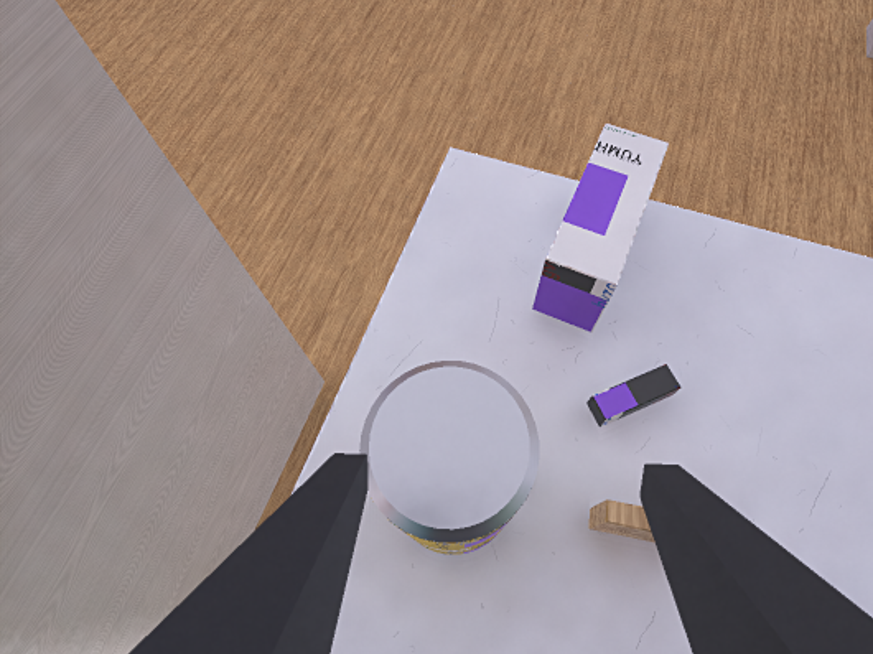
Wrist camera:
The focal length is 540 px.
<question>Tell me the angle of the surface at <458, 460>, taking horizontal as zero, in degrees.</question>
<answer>0°.</answer>
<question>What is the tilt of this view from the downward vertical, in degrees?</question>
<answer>24°.</answer>
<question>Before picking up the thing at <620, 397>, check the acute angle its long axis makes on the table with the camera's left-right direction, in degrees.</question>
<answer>22°.</answer>
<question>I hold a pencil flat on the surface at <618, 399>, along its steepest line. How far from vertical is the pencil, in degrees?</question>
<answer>90°.</answer>
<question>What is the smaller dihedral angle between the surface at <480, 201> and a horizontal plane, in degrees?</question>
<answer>0°.</answer>
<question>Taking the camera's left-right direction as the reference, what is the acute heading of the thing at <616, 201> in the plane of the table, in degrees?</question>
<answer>65°.</answer>
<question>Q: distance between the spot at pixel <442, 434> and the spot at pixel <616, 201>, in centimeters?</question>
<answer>18.6 cm.</answer>
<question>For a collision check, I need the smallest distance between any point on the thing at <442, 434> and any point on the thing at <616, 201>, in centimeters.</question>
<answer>9.0 cm.</answer>
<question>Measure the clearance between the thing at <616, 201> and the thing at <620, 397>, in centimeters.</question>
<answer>3.9 cm.</answer>
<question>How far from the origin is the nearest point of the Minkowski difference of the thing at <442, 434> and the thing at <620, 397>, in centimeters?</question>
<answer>5.9 cm.</answer>
